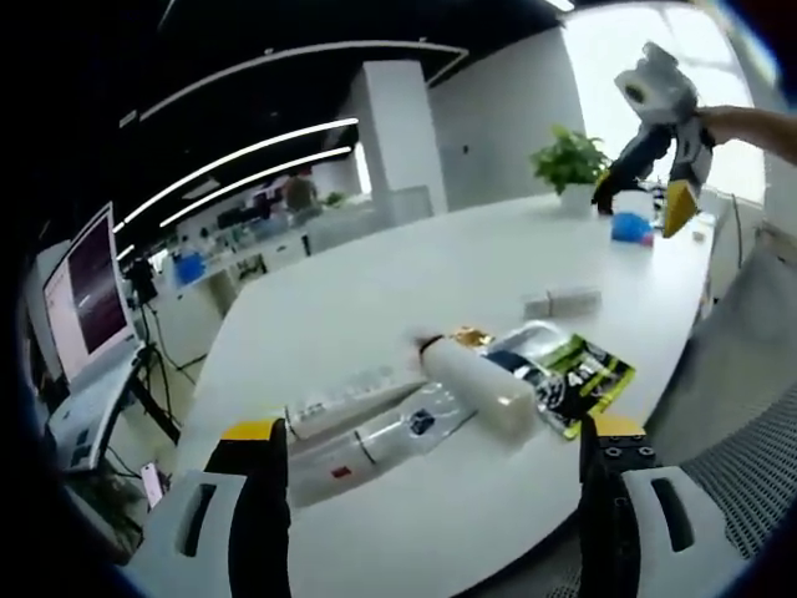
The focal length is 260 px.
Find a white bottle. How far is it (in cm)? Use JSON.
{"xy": [502, 399], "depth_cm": 20.0}
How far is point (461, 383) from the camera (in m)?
0.234
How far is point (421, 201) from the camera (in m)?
1.984
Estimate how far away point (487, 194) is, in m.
2.925
